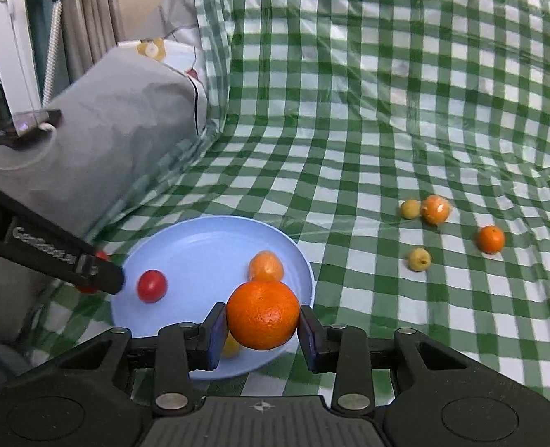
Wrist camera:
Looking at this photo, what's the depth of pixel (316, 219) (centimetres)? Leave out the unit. 38.6
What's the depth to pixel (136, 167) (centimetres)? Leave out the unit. 40.9
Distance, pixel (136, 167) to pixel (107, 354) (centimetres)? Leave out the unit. 39.0
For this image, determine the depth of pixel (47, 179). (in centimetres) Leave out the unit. 27.3
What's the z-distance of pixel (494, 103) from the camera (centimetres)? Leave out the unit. 46.1
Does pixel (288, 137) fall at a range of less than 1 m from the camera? Yes
